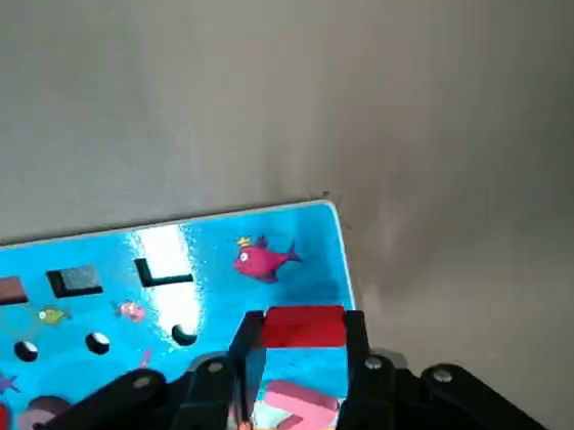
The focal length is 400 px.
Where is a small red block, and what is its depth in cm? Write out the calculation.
Pixel: (303, 326)
Edge pixels: (303, 306), (303, 346)
Size in pixels = 346 - 306 = 40 px
Physical size ≈ 1.5 cm
Depth = focal length × physical size / size in pixels = 400 × 1.5 / 40 = 15.0 cm
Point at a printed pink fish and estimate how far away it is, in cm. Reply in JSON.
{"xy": [258, 261], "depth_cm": 17.1}
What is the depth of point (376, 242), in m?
0.168
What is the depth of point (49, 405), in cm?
19.6
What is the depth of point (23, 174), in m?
0.175
